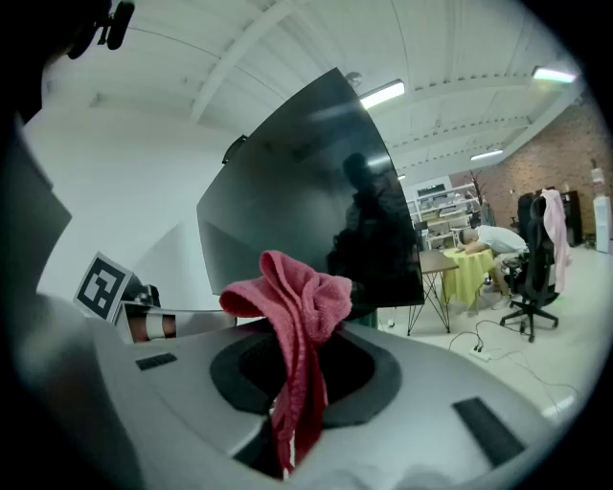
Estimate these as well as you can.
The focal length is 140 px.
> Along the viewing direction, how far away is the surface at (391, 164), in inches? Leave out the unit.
10.7
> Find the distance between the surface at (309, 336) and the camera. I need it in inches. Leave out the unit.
3.2
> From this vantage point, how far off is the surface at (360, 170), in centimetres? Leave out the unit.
31.1
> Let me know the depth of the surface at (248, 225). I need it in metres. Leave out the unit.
0.569
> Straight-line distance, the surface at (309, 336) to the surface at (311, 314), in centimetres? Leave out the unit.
1.5
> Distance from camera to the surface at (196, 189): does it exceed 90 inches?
no
